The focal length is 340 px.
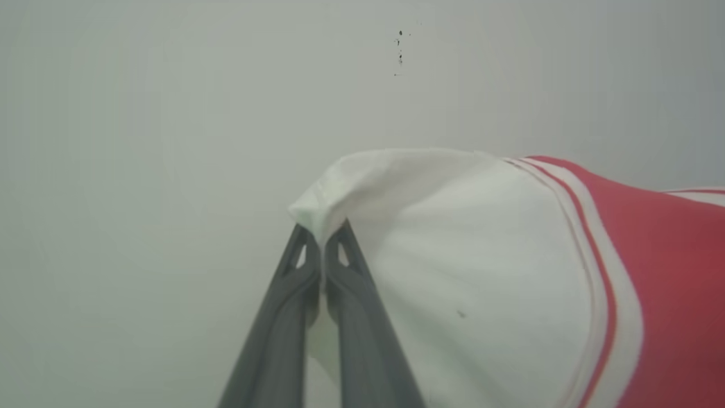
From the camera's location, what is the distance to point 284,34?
0.401 metres

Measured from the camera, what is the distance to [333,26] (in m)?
0.416

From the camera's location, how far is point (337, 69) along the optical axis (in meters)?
0.427

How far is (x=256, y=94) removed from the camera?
1.332 ft

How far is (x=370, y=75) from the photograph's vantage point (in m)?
0.446

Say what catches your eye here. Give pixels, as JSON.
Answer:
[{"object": "garment", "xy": [472, 291]}]

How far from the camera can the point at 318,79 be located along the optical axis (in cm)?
42.2
